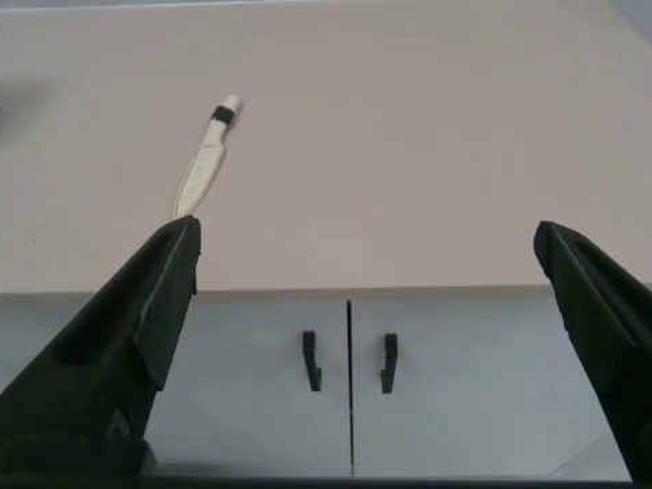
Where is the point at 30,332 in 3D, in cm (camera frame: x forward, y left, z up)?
(40.2, 26.5, -7.9)

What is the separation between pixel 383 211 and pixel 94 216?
26.4 cm

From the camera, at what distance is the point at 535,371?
482 mm

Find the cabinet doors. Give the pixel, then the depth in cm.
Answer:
[476, 367], 48.4 cm

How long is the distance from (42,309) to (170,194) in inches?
5.65

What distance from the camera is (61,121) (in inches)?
20.19

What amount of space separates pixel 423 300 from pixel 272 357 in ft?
0.592

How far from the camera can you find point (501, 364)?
0.475 metres

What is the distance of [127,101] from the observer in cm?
53.7

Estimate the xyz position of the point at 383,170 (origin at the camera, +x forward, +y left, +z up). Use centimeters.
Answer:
(44.0, -5.8, 7.3)

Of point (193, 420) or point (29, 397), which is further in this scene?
point (193, 420)

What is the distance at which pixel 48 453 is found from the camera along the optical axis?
0.060 m

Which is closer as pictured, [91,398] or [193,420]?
[91,398]

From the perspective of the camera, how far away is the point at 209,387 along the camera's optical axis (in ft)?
1.746

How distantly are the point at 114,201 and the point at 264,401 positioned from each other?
0.303 metres

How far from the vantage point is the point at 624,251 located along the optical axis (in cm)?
36.0

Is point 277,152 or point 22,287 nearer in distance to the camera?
point 22,287

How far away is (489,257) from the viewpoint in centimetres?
36.5
